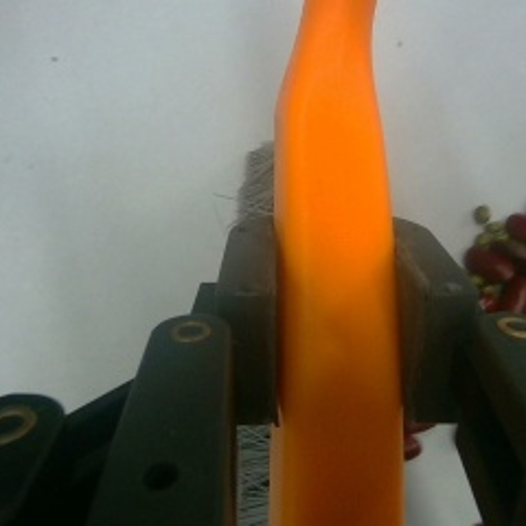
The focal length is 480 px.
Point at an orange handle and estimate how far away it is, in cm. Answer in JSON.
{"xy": [338, 465], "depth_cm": 8.2}
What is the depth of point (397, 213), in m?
0.154
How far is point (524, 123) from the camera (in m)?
0.157
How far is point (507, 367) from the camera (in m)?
0.065
